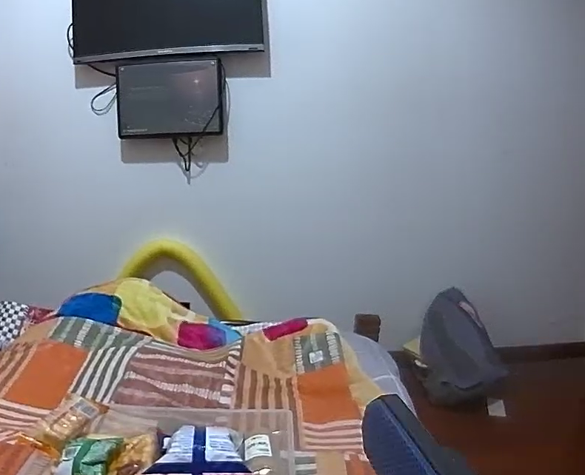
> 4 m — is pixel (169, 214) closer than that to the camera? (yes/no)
yes
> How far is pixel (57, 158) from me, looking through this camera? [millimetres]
approx. 1598 mm
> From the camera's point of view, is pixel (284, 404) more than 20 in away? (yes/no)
yes
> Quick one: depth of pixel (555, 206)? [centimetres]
approx. 183.3 cm
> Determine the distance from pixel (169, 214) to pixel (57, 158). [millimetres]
approx. 505 mm
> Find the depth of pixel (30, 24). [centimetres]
approx. 147.3 cm
